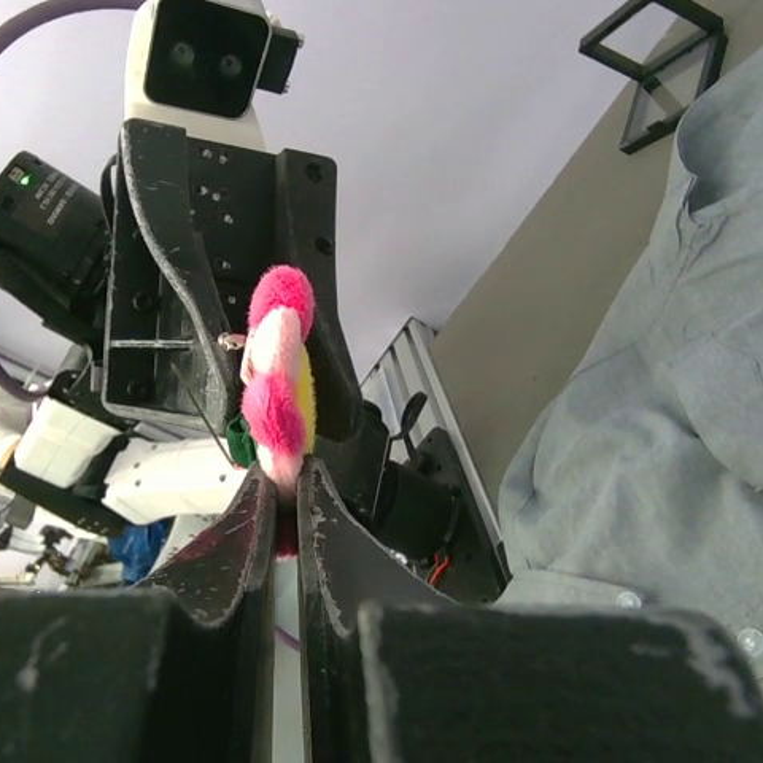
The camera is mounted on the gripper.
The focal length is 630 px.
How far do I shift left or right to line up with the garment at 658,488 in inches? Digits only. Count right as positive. 7.1
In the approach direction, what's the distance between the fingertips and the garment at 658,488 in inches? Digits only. 3.1
